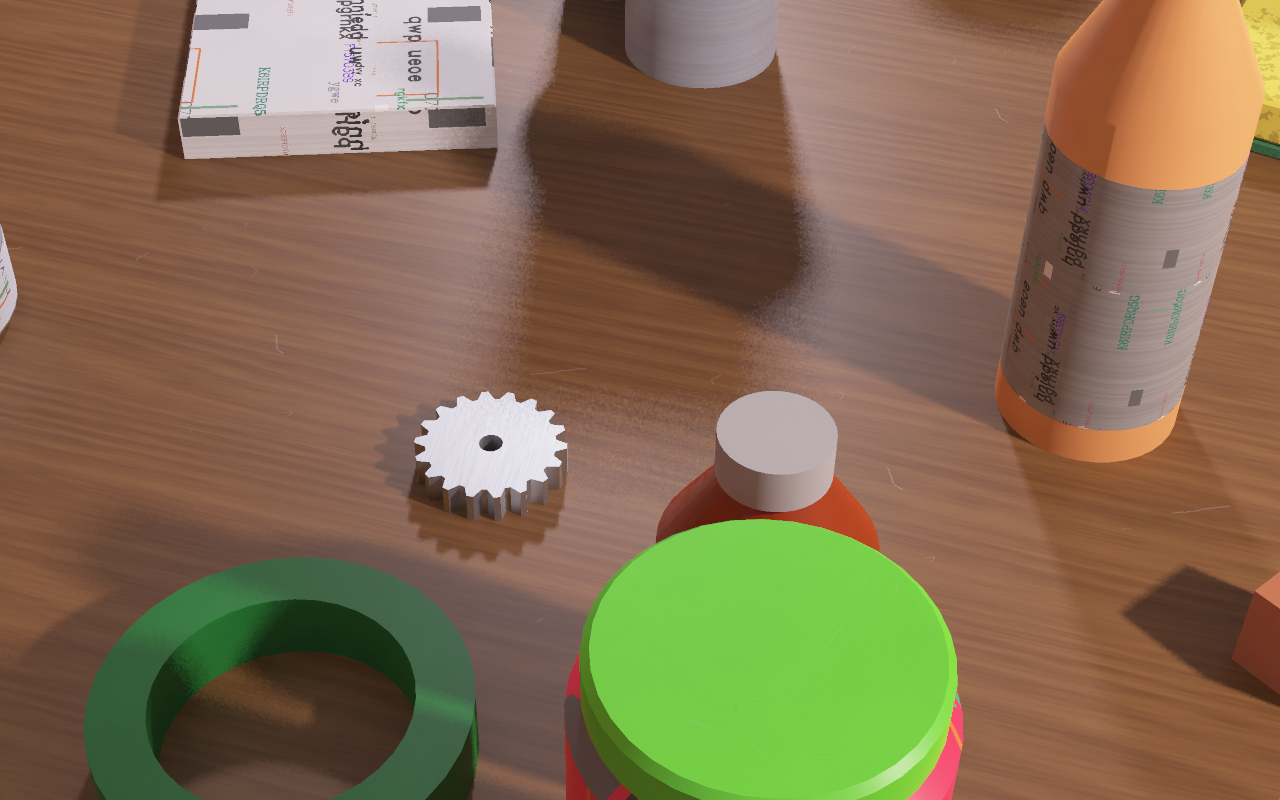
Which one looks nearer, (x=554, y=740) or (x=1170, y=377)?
(x=554, y=740)

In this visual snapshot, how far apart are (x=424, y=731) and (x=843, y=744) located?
7.16 inches

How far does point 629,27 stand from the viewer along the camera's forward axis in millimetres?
829

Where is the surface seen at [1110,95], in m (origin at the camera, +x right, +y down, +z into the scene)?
(0.139, -0.090, 0.573)

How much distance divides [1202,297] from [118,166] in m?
0.42

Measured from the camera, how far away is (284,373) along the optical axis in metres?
0.69

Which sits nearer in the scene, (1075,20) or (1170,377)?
(1170,377)

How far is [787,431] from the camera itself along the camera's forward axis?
48.0 centimetres

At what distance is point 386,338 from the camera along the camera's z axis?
27.67 inches

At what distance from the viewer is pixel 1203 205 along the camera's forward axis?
0.59m

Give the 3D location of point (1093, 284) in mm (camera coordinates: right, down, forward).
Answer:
(143, -36, 612)

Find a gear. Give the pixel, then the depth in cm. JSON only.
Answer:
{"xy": [491, 456], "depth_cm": 64.3}

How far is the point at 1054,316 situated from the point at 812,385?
96 mm

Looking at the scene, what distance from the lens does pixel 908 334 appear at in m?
0.71

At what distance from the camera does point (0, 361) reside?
0.69 meters

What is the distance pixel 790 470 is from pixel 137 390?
0.985 feet

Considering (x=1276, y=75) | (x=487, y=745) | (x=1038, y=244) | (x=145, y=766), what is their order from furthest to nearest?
(x=1276, y=75) > (x=1038, y=244) > (x=487, y=745) > (x=145, y=766)

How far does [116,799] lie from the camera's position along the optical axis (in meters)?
0.53
